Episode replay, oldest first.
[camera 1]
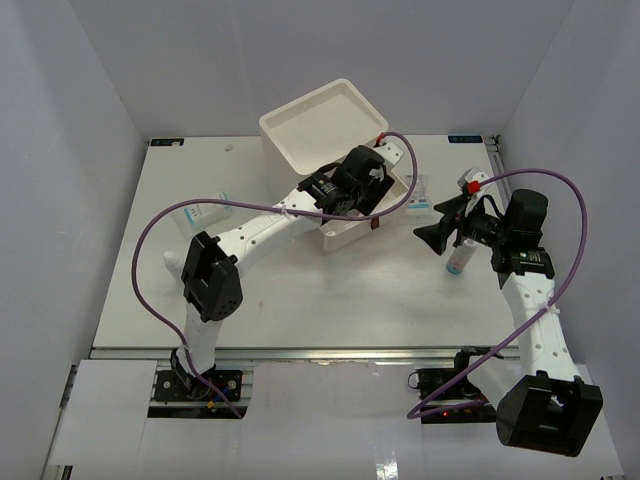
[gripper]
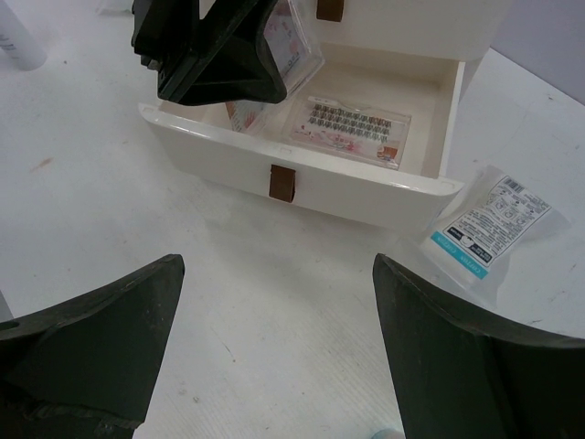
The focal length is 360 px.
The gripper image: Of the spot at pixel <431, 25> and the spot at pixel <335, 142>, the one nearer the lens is the spot at pixel <431, 25>.
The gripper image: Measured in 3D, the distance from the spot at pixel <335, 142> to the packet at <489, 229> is 0.17 m.
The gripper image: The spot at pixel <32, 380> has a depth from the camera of 0.06 m.
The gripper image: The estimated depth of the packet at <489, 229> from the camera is 0.34 m.
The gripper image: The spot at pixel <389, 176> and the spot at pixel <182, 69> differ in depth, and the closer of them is the spot at pixel <182, 69>.
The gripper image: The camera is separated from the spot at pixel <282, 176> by 0.29 m.
